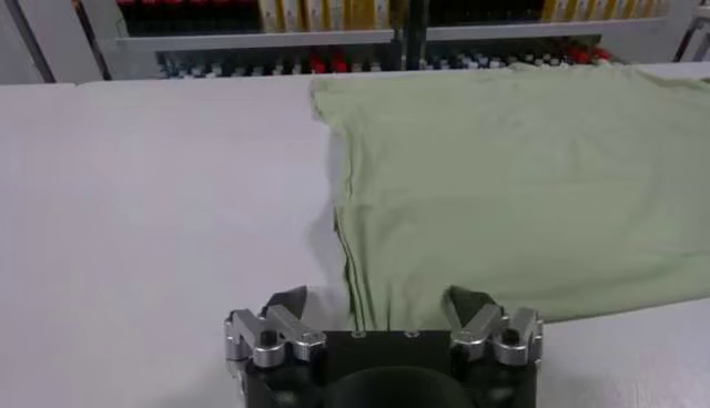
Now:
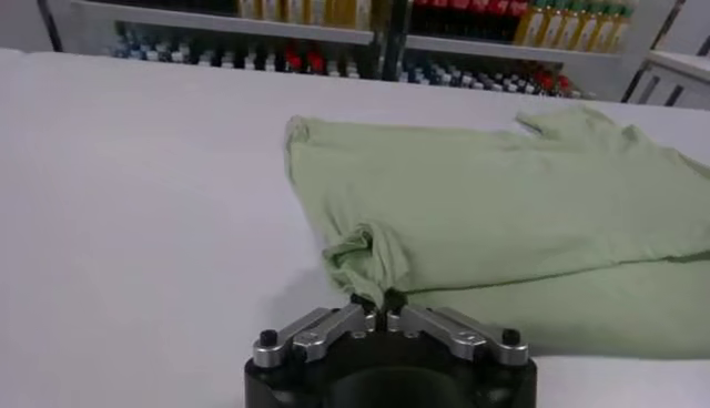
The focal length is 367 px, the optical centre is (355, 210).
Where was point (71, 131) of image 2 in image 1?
[115, 145]
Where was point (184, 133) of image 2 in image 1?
[211, 137]
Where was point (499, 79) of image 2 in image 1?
[530, 60]
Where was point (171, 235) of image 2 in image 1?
[199, 224]
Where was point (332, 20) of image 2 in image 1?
[351, 23]
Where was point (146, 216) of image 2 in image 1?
[178, 210]
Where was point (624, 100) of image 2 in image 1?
[674, 61]
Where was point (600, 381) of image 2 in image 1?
[621, 334]
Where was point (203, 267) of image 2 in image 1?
[227, 249]
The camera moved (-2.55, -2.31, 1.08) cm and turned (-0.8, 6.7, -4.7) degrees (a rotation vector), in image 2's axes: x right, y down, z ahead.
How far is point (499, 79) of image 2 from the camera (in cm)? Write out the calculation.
Match in image 1: (530, 60)
Lens distortion: small
Corrected for the turn = (530, 60) rotated by (0.8, -6.7, 4.7) degrees = (492, 74)
Disparity in x = 492 − 499 = -7 px, too small to triangulate
Depth by eye ≈ 146.7 cm
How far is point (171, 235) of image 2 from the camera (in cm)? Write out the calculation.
Match in image 1: (199, 224)
Lens distortion: small
Corrected for the turn = (199, 224) rotated by (0.8, -6.7, 4.7) degrees = (145, 204)
Disparity in y = 204 − 235 = -31 px
Pixels from centre = 204 − 210 = -6 px
Depth = (focal length × move down − pixels from centre × move ahead) ÷ disparity = (367 × (-2.31) − (-6) × 1.08) ÷ (-31) = (-847.77 − (-6.48)) ÷ (-31) = -841.29 ÷ (-31) = 27.1 cm
